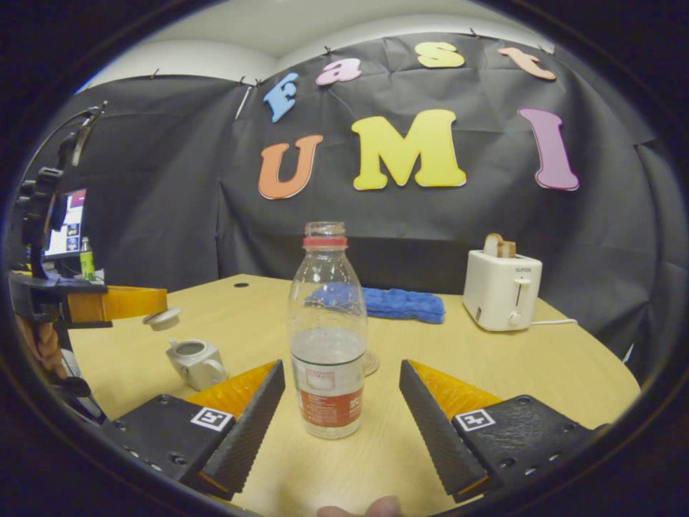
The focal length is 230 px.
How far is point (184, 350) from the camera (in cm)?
20.2
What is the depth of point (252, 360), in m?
0.293
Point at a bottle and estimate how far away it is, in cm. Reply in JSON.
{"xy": [326, 313], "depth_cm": 13.7}
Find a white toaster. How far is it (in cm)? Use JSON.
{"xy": [502, 277], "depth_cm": 33.5}
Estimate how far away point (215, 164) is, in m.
1.108
